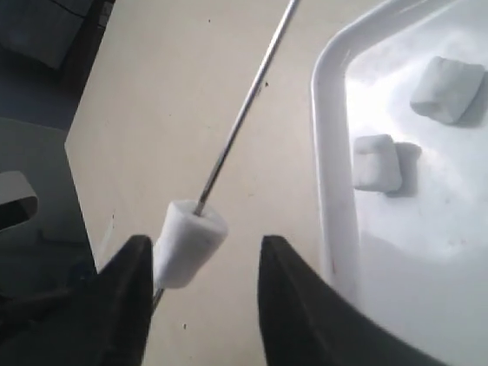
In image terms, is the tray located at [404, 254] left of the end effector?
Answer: no
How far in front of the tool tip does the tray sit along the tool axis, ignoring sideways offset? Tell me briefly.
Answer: The tray is 5.9 cm ahead.
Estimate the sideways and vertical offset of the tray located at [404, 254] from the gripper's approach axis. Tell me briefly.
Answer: You'd move 8.7 cm right and 3.7 cm down.
